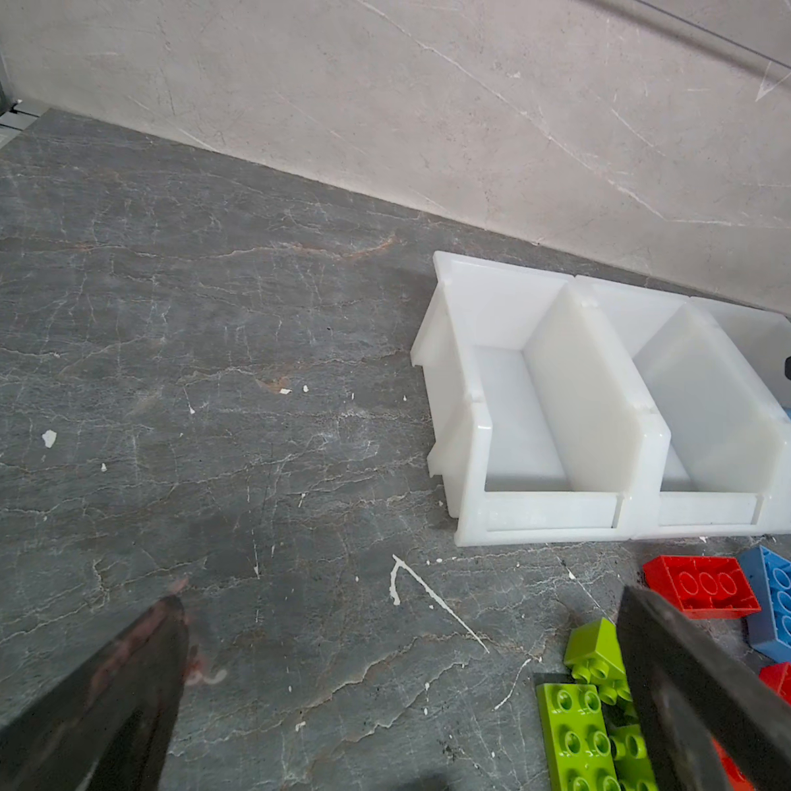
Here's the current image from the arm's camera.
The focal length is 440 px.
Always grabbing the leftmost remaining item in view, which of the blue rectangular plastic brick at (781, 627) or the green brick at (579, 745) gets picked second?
The blue rectangular plastic brick.

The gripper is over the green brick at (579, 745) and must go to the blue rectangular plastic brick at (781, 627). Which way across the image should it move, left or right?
Right.

